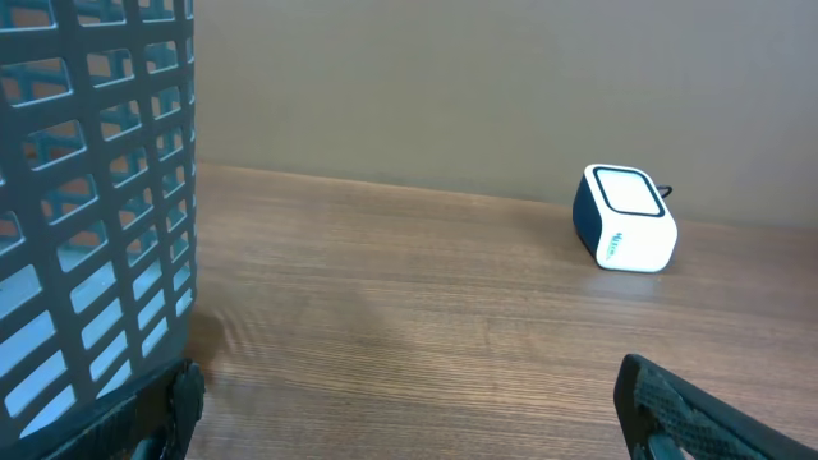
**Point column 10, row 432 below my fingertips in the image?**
yes

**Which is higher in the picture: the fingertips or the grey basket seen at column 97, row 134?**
the grey basket seen at column 97, row 134

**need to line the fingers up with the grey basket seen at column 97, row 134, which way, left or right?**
left

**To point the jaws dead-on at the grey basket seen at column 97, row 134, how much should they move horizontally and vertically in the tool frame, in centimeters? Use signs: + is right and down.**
-13.0, -3.3

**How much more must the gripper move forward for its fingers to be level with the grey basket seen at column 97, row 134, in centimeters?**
10.1

